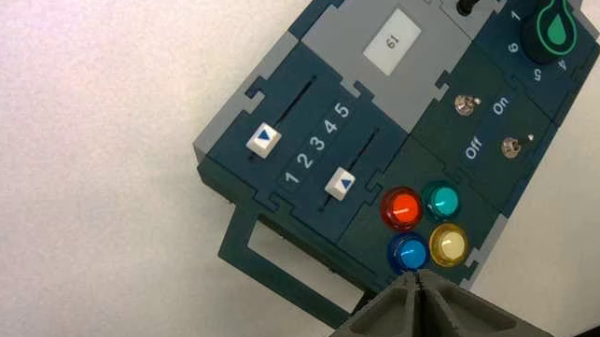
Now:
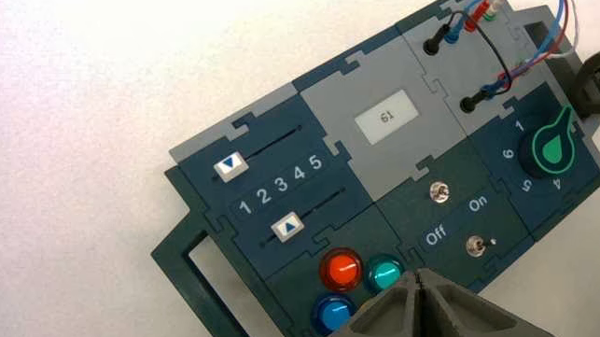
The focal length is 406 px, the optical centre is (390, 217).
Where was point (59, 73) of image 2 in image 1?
out of view
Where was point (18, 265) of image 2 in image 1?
out of view
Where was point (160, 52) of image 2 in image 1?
out of view
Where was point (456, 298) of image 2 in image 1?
on the gripper
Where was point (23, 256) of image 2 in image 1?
out of view
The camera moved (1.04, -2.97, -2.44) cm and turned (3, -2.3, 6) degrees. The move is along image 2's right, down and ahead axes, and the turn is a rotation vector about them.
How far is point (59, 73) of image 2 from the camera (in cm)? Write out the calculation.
Match in image 1: out of view, so can't triangulate
Depth ~ 31.2 cm
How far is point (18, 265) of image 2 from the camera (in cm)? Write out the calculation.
Match in image 1: out of view, so can't triangulate
Depth ~ 29.6 cm
